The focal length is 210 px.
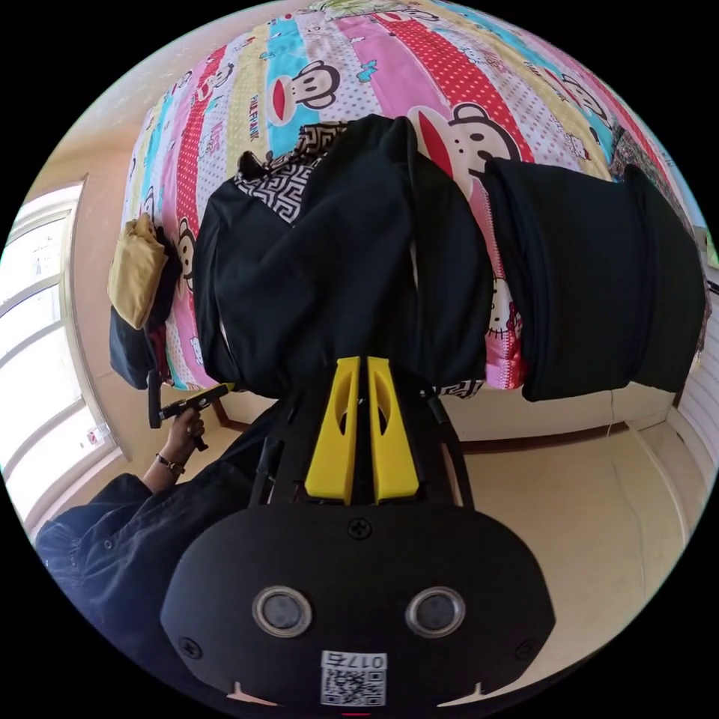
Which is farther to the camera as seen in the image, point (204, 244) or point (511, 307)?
point (204, 244)

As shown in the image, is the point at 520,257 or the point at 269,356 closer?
the point at 520,257

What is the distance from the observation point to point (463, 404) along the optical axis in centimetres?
93.0

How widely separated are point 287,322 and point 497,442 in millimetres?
1147

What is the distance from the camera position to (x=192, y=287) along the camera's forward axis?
0.424 metres

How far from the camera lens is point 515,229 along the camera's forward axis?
21.3 cm

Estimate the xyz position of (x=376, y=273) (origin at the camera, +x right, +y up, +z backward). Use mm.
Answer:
(22, 129, -277)

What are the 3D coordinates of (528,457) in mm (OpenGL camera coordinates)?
(864, -469, -818)

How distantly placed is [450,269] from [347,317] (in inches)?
6.37

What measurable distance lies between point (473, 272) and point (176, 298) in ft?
2.418

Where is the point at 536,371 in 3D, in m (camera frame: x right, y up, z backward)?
(0.246, -0.008, -0.234)

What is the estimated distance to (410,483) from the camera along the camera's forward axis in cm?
6.0

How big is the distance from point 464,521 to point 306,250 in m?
0.344

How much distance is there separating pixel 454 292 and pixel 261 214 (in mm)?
356

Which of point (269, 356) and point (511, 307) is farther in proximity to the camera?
point (269, 356)

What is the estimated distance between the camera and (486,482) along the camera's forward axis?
0.789 metres

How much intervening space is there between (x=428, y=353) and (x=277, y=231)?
0.317m

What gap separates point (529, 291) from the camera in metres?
0.228

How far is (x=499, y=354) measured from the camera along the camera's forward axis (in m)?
0.274

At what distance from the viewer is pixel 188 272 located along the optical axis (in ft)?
1.360

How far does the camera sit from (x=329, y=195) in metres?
0.260
